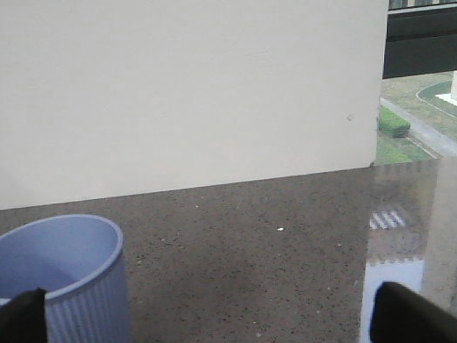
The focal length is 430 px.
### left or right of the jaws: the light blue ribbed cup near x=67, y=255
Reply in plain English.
With the gripper as reference, the light blue ribbed cup sits to the left.

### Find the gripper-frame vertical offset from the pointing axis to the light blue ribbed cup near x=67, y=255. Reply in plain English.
In gripper coordinates, the vertical correction needed to align with the light blue ribbed cup near x=67, y=255 is 0.061 m down.

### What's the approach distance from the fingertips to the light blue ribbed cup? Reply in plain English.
The remaining forward travel before the fingers are even with the light blue ribbed cup is 0.153 m.

